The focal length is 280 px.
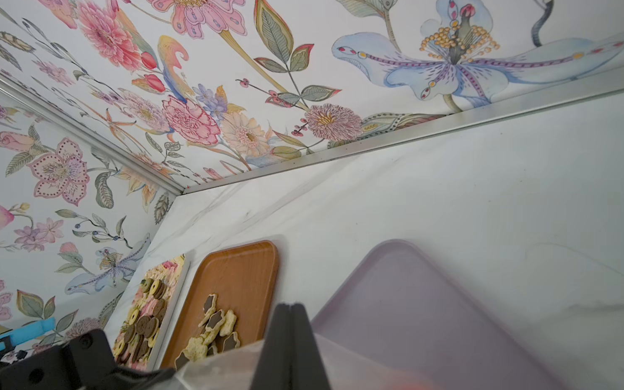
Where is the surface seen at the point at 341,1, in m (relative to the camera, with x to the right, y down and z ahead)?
(0.028, -0.177, 0.263)

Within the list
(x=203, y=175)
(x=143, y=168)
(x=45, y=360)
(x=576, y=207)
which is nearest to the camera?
(x=45, y=360)

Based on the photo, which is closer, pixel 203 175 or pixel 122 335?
pixel 122 335

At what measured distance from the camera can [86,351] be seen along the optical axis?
15.8 centimetres

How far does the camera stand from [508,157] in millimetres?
255

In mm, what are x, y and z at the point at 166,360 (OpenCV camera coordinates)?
(-232, 242, 454)

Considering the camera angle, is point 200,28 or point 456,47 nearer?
point 456,47

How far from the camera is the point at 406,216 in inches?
11.59

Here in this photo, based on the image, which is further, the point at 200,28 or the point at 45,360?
the point at 200,28

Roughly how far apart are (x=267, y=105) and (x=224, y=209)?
0.27 m

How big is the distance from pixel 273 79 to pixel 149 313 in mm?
504

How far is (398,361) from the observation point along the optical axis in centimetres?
23.5

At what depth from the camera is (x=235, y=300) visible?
413 mm

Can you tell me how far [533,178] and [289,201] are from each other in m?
0.30

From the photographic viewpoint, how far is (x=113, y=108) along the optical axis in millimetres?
600

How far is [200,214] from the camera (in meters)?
0.68

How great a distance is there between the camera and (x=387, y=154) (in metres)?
0.35

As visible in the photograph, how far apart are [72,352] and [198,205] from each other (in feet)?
1.97

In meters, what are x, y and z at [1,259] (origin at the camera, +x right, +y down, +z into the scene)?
(-0.772, 0.150, 0.654)

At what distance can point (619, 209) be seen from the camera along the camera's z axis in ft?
0.64

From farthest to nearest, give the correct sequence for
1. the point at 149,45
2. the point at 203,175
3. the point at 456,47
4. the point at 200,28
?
the point at 203,175 → the point at 149,45 → the point at 200,28 → the point at 456,47

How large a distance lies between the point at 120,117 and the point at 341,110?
562 mm

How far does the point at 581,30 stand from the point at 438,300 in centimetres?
23.2
